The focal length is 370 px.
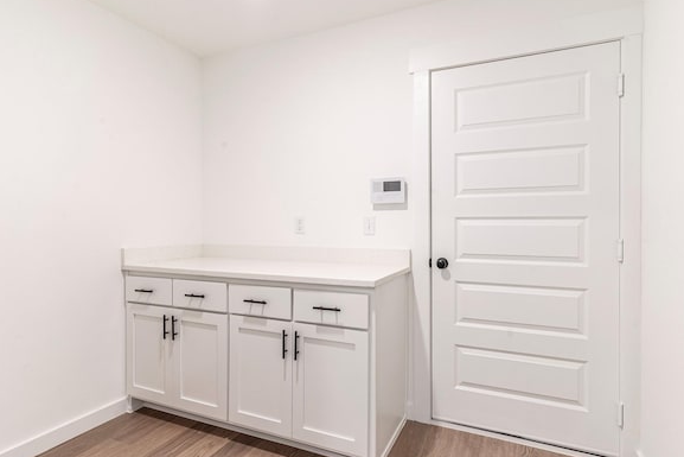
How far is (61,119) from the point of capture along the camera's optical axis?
2026 mm

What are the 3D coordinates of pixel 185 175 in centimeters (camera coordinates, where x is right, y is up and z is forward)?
(-116, 40, 278)

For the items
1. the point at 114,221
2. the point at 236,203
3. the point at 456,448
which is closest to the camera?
the point at 456,448

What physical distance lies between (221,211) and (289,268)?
3.39 feet

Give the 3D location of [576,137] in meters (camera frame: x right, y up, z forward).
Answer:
(1.16, 0.45, 1.76)

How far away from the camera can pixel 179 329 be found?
7.06ft

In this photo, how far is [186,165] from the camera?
279cm

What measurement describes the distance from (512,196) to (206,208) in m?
2.19

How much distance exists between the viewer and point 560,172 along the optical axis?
1802 millimetres

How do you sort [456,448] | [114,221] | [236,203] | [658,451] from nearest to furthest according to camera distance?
[658,451] → [456,448] → [114,221] → [236,203]

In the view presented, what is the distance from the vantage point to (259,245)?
2.67 meters

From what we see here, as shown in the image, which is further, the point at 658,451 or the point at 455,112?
the point at 455,112

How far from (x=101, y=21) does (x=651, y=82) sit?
2910mm

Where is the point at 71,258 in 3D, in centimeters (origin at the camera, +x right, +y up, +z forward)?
(-148, -16, 207)

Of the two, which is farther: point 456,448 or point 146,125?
point 146,125

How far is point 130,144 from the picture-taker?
2.39m

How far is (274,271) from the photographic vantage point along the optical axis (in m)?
1.99

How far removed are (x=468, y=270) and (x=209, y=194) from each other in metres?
2.00

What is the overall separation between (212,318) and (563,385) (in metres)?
1.86

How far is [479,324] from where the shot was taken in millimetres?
1994

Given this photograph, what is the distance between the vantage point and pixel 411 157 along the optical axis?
7.04ft

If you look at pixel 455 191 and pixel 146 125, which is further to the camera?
pixel 146 125

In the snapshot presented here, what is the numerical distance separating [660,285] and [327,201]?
1.75 m
